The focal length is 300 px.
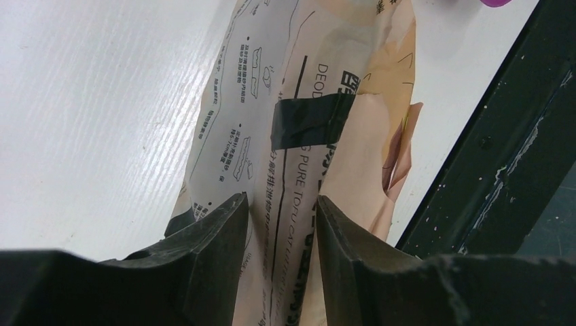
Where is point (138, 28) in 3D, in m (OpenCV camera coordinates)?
(-0.113, -0.101, 0.215)

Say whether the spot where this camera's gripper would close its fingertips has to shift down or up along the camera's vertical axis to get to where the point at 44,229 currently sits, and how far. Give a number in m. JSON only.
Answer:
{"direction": "down", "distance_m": 0.033}

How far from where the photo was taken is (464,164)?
0.961 ft

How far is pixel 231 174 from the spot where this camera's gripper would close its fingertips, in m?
0.034

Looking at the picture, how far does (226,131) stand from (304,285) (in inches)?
3.73

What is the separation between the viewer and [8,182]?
219 millimetres

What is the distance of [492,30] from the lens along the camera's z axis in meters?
0.269

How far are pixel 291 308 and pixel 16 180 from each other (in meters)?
0.235

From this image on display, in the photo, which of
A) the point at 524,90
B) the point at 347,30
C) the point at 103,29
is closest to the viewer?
the point at 347,30

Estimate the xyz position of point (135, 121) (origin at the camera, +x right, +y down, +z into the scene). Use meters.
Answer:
(-0.122, -0.035, 0.227)

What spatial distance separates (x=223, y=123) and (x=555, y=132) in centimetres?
33.9

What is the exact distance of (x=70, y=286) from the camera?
3.5 cm

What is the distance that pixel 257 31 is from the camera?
0.154m

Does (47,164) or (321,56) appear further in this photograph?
(47,164)

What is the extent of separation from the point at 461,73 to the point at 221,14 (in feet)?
0.720

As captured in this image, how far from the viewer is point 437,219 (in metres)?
0.299

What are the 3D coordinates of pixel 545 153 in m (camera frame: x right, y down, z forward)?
(0.266, -0.013, 0.305)

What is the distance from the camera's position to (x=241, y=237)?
123 millimetres

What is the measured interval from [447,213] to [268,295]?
241 millimetres

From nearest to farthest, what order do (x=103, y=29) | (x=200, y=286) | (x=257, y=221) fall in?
(x=200, y=286)
(x=257, y=221)
(x=103, y=29)

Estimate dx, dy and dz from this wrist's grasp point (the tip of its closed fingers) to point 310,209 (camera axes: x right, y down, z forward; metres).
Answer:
(0.012, 0.001, -0.031)

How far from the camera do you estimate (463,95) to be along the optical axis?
0.277 m

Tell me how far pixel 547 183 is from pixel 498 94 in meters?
0.118

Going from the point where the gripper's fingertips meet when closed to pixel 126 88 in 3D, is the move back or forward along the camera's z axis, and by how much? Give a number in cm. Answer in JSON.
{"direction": "forward", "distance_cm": 7.2}

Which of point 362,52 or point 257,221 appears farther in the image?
point 257,221

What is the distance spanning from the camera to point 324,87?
11.3cm

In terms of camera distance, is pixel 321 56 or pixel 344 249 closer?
pixel 344 249
